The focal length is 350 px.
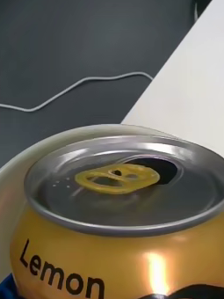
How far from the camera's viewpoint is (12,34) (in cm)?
140.7

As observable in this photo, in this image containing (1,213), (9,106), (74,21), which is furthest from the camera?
(74,21)

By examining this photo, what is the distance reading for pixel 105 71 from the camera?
1.369 meters

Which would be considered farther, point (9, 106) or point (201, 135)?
point (9, 106)

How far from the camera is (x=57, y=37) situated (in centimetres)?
141.0

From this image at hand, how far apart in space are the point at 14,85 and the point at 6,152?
265mm

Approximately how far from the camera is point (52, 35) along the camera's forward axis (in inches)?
55.57

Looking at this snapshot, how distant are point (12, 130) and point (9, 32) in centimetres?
41.6

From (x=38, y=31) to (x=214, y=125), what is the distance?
1102 millimetres

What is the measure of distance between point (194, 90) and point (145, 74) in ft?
2.857

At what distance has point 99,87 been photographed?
4.421 ft

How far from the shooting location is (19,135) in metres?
1.283

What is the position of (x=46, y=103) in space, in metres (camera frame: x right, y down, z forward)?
(-0.247, -0.173, 1.323)

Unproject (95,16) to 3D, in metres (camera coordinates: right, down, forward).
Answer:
(-0.068, -0.552, 1.446)

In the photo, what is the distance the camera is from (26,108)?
1315mm

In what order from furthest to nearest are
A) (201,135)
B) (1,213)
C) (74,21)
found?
1. (74,21)
2. (201,135)
3. (1,213)

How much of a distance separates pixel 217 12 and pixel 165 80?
0.529 ft

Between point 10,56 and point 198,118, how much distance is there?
1.061m

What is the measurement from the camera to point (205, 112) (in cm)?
51.3

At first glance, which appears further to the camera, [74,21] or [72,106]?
[74,21]

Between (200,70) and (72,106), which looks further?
(72,106)

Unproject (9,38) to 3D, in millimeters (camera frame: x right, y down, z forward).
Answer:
(-402, -437, 1400)

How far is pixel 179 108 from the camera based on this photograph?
0.513 meters
